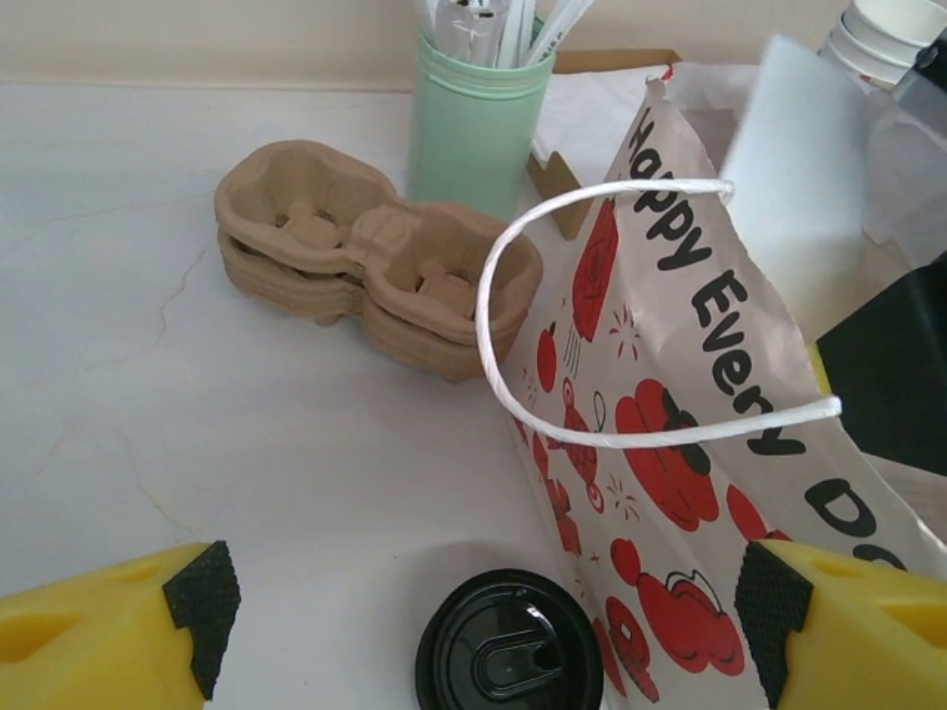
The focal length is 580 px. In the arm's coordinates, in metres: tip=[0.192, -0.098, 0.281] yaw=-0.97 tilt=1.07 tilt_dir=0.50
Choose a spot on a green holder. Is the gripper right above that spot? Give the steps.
Green holder: at (474, 126)
Where the gripper would land: (405, 704)
Error right in the image ≈ 0.023 m
Error up in the image ≈ 0.361 m
Image right, in the arm's axes = (cos(yaw), sin(yaw)) = (cos(-0.97), sin(-0.97)) = (0.565, -0.825)
Image up, in the arm's axes = (-sin(yaw), cos(yaw)) = (0.825, 0.565)
Move = error right * image right + error up * image up = 0.023 * (0.565, -0.825) + 0.361 * (0.825, 0.565) = (0.311, 0.185) m
Goal = tip + move = (0.192, -0.098) + (0.311, 0.185) = (0.503, 0.087) m
Distance to move = sqrt(0.311^2 + 0.185^2) = 0.362 m
Lined up (within 0.02 m)? 0.362 >= 0.02, so no
